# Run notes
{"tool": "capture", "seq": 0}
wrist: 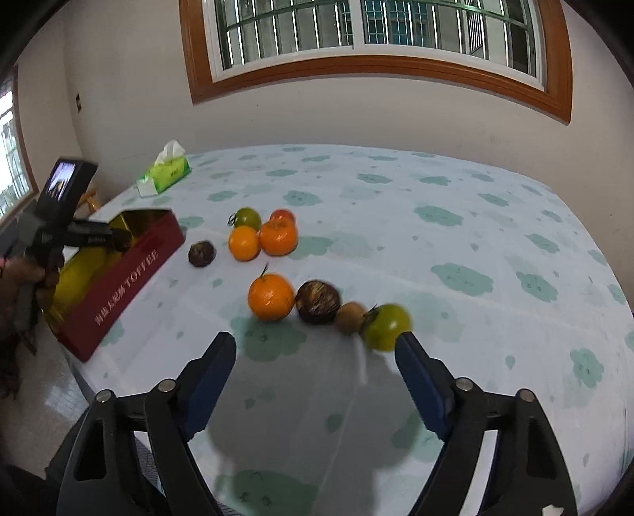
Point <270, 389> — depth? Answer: 6.3 inches
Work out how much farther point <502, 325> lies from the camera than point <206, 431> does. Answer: 1.5 inches
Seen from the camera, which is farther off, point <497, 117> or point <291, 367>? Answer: point <497, 117>
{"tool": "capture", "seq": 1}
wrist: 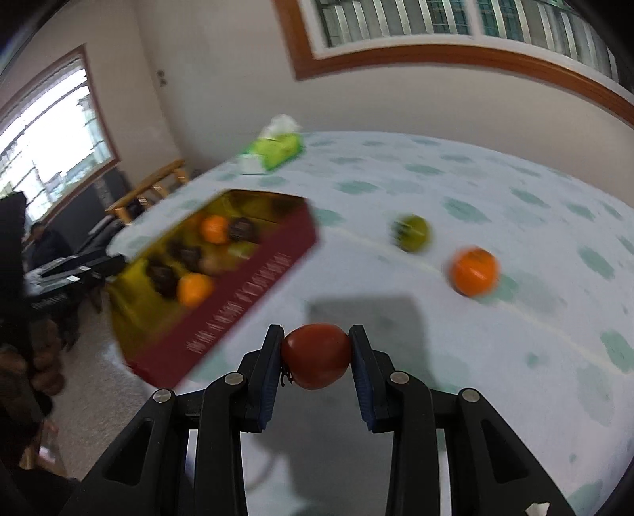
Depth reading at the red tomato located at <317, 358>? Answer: 4.0 inches
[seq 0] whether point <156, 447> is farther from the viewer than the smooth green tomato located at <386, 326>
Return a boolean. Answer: false
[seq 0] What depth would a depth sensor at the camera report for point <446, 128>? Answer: 23.6 inches
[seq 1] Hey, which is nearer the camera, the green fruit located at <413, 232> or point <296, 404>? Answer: point <296, 404>
